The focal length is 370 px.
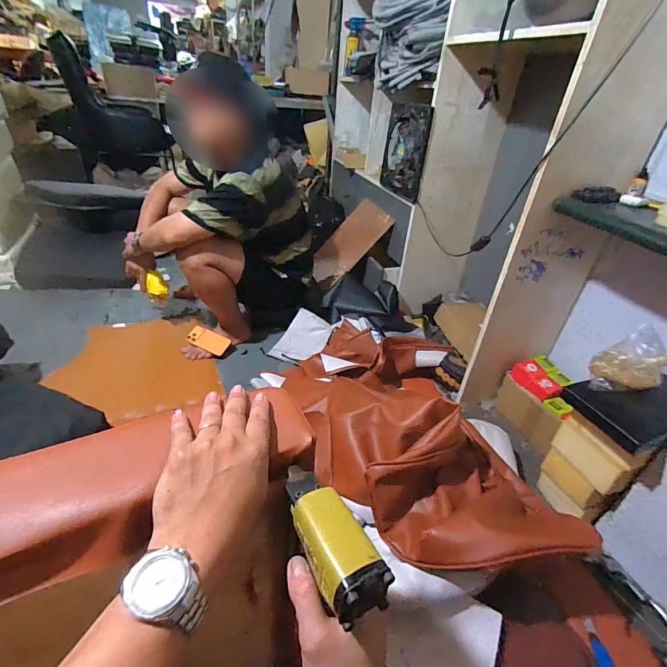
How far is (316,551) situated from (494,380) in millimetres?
1062

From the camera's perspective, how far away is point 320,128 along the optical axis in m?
2.043

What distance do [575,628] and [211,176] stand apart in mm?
1528

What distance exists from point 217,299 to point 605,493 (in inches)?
43.74

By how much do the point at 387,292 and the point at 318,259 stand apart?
0.429 metres

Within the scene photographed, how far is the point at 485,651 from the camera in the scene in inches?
26.01

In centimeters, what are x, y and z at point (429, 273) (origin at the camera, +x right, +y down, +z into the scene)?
(37.0, -23.1, 142.7)

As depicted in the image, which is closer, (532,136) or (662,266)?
(662,266)

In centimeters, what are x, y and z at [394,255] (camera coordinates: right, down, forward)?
(23.9, -30.6, 144.8)

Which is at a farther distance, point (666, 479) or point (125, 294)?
point (125, 294)

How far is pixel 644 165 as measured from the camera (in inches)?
33.45

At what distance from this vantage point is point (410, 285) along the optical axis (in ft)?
4.691

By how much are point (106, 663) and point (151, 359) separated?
1165mm

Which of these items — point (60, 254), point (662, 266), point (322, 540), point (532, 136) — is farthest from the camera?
point (60, 254)

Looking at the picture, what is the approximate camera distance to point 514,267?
0.932m

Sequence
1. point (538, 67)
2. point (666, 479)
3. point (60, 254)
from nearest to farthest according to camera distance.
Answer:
point (666, 479) → point (538, 67) → point (60, 254)

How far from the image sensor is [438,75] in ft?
3.532

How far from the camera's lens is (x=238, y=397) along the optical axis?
40.1cm

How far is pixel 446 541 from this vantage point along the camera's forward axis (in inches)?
25.84

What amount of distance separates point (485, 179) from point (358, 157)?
22.58 inches

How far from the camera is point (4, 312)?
4.395ft

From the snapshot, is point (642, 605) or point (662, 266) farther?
point (662, 266)

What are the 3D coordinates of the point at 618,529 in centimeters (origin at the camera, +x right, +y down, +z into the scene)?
(61.4, 42.1, 79.8)
